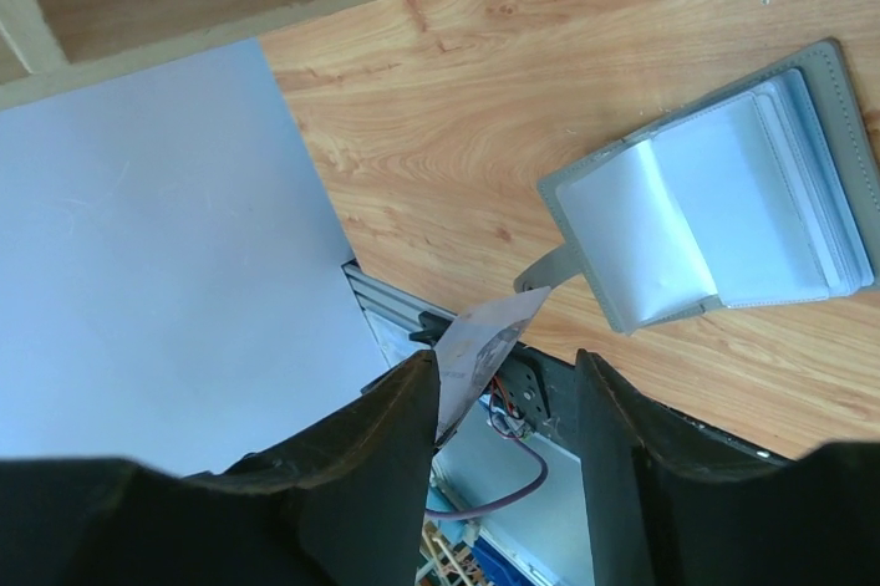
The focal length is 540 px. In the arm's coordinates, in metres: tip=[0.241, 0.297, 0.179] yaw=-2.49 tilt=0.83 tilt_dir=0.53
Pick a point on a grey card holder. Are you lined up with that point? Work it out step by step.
Grey card holder: at (817, 61)
Going straight down, the gripper lands at: (758, 165)
Offset right in the image ≈ 0.003 m
Offset up in the image ≈ 0.040 m
Image right, in the arm's axes = (cos(yaw), sin(yaw)) = (cos(-2.49), sin(-2.49)) = (-0.795, -0.606)
Image up, in the arm's axes = (-sin(yaw), cos(yaw)) = (0.606, -0.795)
Move = offset right × image right + offset up × image up = 0.003 × (-0.795, -0.606) + 0.040 × (0.606, -0.795) = (0.022, -0.034) m
New position = tip + move = (0.241, 0.297) + (0.022, -0.034) = (0.263, 0.263) m
Length of the move = √(0.022² + (-0.034)²) = 0.040 m
Lined up (within 0.02 m)? 0.040 ≥ 0.02, so no
